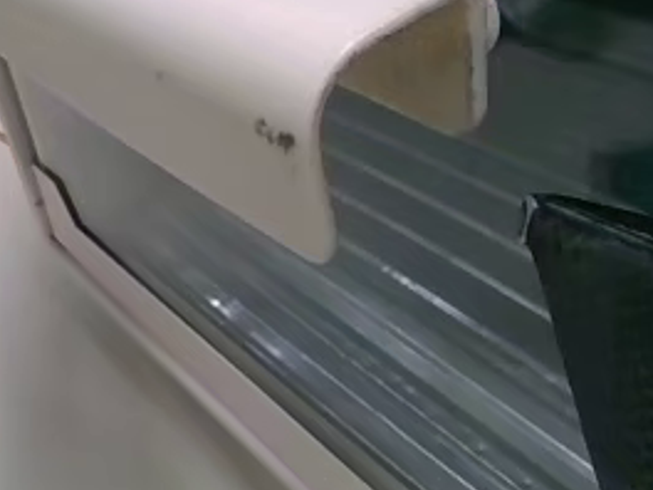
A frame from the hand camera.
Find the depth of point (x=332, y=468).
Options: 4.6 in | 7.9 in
7.9 in

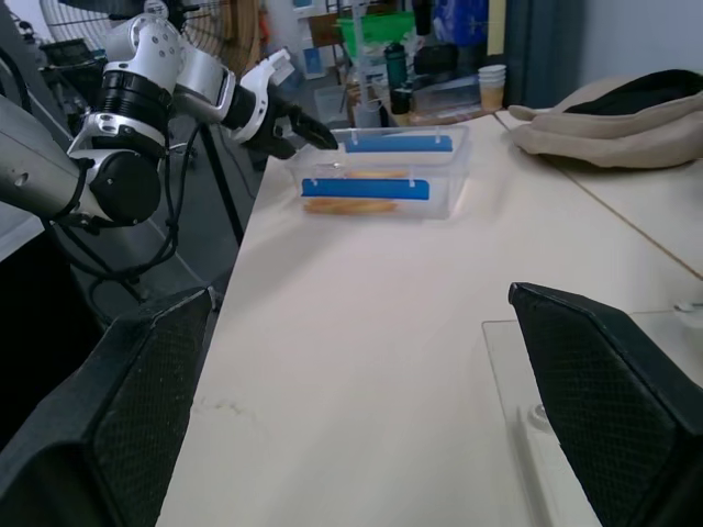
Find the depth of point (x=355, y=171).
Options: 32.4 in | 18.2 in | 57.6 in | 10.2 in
18.2 in

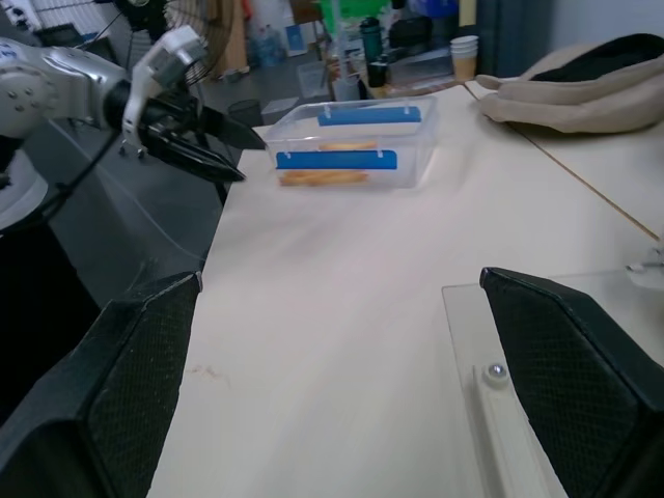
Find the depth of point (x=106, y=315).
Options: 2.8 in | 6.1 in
2.8 in

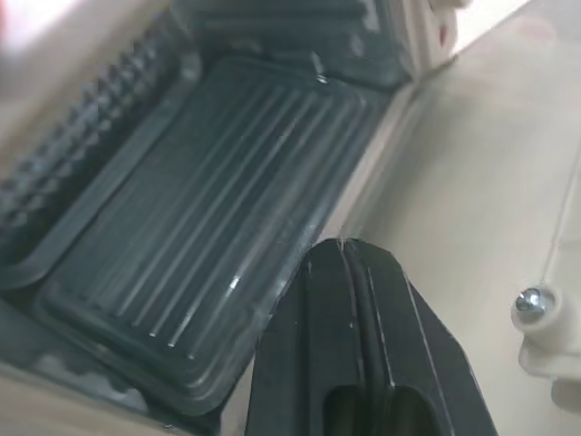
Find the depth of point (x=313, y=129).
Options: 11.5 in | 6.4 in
11.5 in

